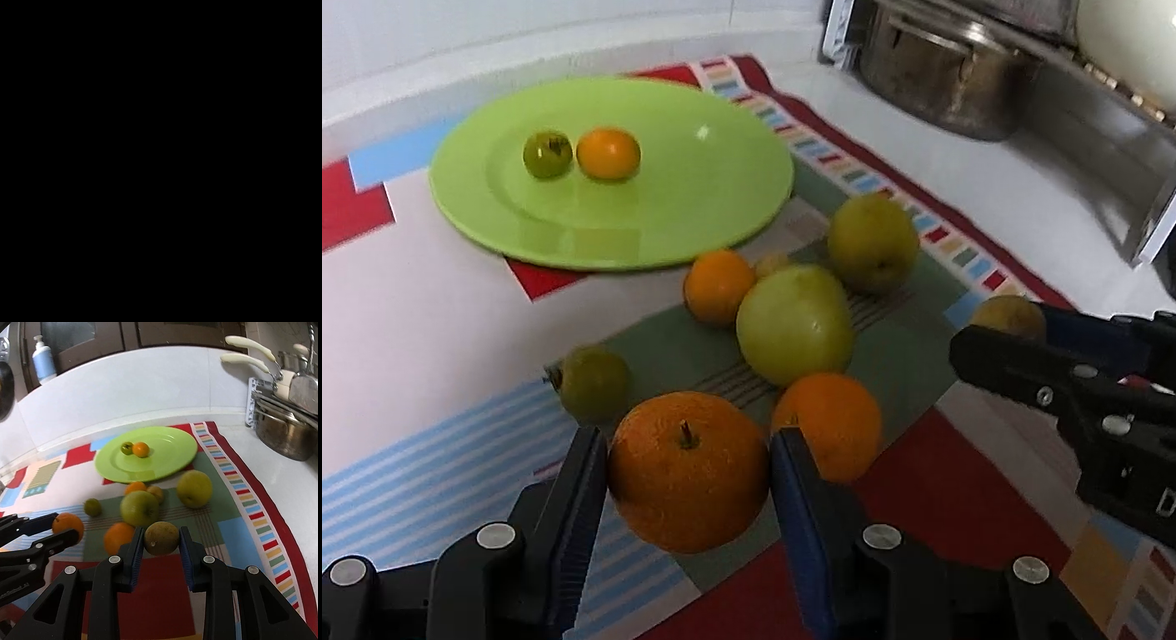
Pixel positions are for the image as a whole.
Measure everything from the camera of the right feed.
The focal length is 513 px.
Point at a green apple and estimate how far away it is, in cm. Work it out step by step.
Pixel: (795, 321)
Edge pixels: (736, 337), (850, 309)
Span in the image = sqrt((850 - 736)^2 + (337 - 309)^2) = 117 px
True span: about 4.5 cm
Depth = focal length * true span / span in the image = 513 * 4.5 / 117 = 19.7 cm
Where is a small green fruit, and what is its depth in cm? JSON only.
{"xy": [546, 155], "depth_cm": 27.7}
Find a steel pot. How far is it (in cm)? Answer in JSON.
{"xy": [943, 77], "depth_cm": 40.3}
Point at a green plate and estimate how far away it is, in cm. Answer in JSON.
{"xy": [694, 219], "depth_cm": 27.3}
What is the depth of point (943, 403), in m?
0.214
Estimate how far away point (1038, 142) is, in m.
0.485
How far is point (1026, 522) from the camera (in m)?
0.172
